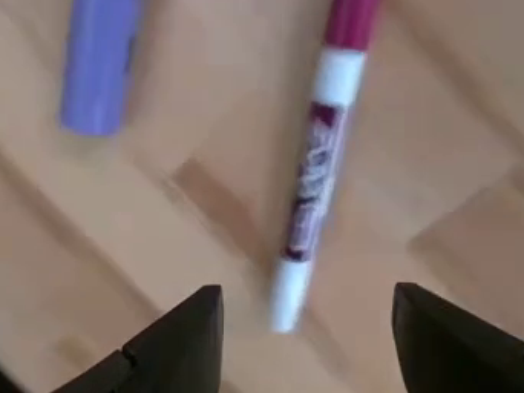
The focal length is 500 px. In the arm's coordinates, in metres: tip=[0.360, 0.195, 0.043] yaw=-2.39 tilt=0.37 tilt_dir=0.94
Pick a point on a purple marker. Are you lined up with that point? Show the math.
Purple marker: at (106, 34)
Going straight down, the gripper lands at: (357, 218)
Error right in the picture ≈ -0.068 m
Error up in the picture ≈ 0.051 m
Picture right, in the arm's axes = (cos(yaw), sin(yaw)) = (cos(-2.39), sin(-2.39)) = (-0.731, -0.683)
Picture up, in the arm's axes = (-sin(yaw), cos(yaw)) = (0.683, -0.731)
Move = error right × picture right + error up × picture up = -0.068 × (-0.731, -0.683) + 0.051 × (0.683, -0.731) = (0.085, 0.009) m
New position = tip + move = (0.360, 0.195) + (0.085, 0.009) = (0.445, 0.204) m
Distance to move = √(0.085² + 0.009²) = 0.085 m
Lined up (within 0.02 m)? 0.085 ≥ 0.02, so no
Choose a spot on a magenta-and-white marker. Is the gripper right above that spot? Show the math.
Magenta-and-white marker: at (322, 157)
Going straight down, the gripper lands at: (357, 218)
Error right in the picture ≈ -0.010 m
Error up in the picture ≈ 0.020 m
Picture right, in the arm's axes = (cos(yaw), sin(yaw)) = (cos(-2.39), sin(-2.39)) = (-0.731, -0.683)
Picture up, in the arm's axes = (-sin(yaw), cos(yaw)) = (0.683, -0.731)
Move = error right × picture right + error up × picture up = -0.010 × (-0.731, -0.683) + 0.020 × (0.683, -0.731) = (0.021, -0.008) m
New position = tip + move = (0.360, 0.195) + (0.021, -0.008) = (0.381, 0.187) m
Distance to move = √(0.021² + (-0.008)²) = 0.022 m
Lined up (within 0.02 m)? 0.022 ≥ 0.02, so no
